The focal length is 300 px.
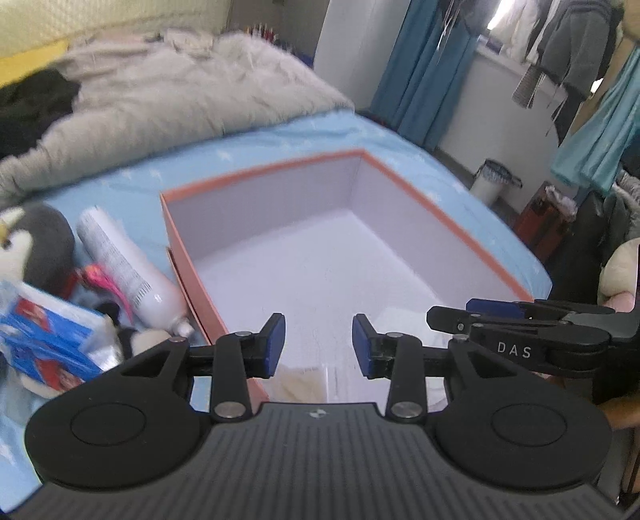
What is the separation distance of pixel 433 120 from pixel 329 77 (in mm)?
830

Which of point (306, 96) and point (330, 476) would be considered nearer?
point (330, 476)

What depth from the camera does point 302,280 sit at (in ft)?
1.298

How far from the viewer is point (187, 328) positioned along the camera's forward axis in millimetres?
285

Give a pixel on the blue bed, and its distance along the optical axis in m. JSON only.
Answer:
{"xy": [420, 160], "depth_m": 0.743}

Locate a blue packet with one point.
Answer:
[44, 336]

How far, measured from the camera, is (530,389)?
5.7cm

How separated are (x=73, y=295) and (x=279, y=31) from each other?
2.037m

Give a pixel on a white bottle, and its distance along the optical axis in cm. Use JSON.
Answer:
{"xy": [128, 272], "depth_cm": 28.4}

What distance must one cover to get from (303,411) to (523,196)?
2.278 meters

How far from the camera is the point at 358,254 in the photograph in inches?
17.75

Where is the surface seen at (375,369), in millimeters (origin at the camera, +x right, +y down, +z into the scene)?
(20, 43, 102)

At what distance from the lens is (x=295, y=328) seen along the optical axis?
347mm

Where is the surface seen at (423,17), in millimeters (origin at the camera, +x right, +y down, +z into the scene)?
(742, -1678, 1569)

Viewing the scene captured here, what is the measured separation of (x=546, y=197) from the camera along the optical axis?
121.1 centimetres

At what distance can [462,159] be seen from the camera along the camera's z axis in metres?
2.040

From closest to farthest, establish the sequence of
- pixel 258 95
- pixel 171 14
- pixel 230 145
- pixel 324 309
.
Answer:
pixel 324 309 < pixel 230 145 < pixel 258 95 < pixel 171 14

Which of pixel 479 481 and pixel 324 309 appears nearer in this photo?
pixel 479 481

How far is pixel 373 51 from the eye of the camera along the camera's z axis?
177.3cm

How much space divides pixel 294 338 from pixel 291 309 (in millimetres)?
40
